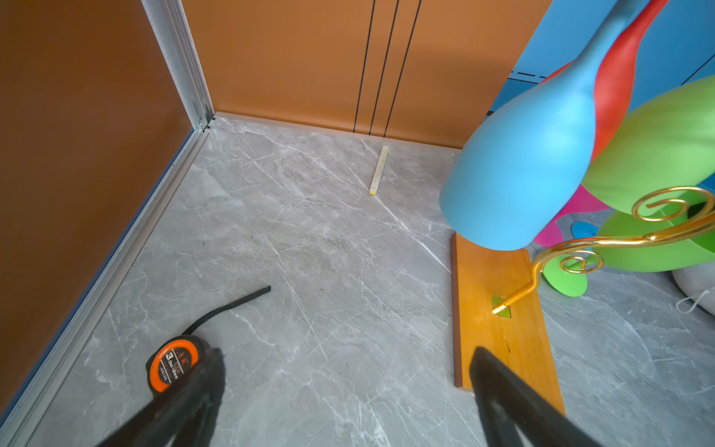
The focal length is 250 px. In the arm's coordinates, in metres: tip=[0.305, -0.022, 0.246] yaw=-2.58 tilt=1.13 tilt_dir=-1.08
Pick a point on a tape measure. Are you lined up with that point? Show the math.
Tape measure: pixel (184, 349)
Spot straight below the gripper: (318, 406)
Error right in the image ≈ -0.141 m
Error up in the image ≈ 0.044 m
Image right, in the arm's axes = (cos(yaw), sin(yaw)) = (cos(-2.58), sin(-2.58)) = (-0.846, -0.533)
Image up, in the arm's axes = (-sin(yaw), cos(yaw)) = (0.533, -0.846)
Move = error right * image right + error up * image up = -0.141 * (-0.846, -0.533) + 0.044 * (0.533, -0.846) = (0.143, 0.038) m
Goal = tip + move = (0.305, -0.022) + (0.143, 0.038) = (0.448, 0.016) m
Length of the move = sqrt(0.143^2 + 0.038^2) = 0.148 m
Lined up (within 0.02 m)? 0.148 >= 0.02, so no
